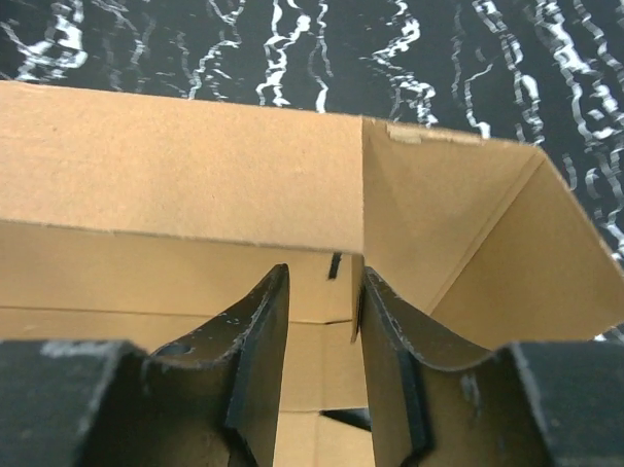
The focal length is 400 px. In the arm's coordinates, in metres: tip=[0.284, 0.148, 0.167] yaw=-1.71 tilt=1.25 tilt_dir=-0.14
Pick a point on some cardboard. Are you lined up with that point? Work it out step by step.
Cardboard: pixel (145, 209)
Where the gripper would land, going straight down: (322, 277)
Error right in the image ≈ -0.044 m
Error up in the image ≈ 0.005 m
Image right, in the arm's axes = (cos(yaw), sin(yaw)) = (cos(-1.71), sin(-1.71)) = (-0.139, -0.990)
Image up, in the arm's axes = (-sin(yaw), cos(yaw)) = (0.990, -0.139)
Move = error right × image right + error up × image up = -0.044 × (-0.139, -0.990) + 0.005 × (0.990, -0.139) = (0.011, 0.043) m
Target = tip + move = (0.284, 0.148) + (0.011, 0.043) = (0.295, 0.191) m
Length of the move = √(0.011² + 0.043²) = 0.044 m
Lined up (within 0.02 m)? 0.044 ≥ 0.02, so no
